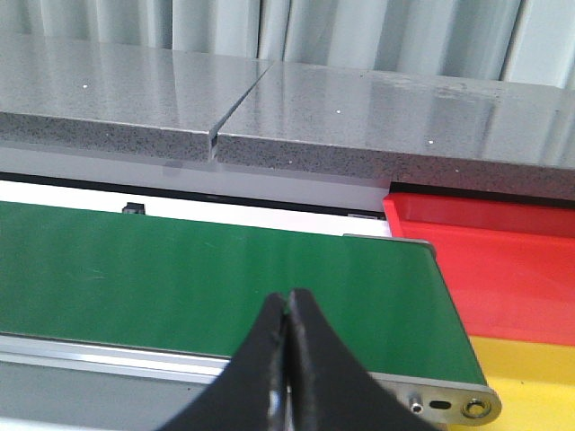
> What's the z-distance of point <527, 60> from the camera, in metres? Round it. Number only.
0.97
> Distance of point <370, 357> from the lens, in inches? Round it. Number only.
10
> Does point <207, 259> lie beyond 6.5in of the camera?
yes
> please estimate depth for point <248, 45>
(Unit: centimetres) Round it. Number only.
99
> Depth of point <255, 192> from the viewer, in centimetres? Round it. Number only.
56
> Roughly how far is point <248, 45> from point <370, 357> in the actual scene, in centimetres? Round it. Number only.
87
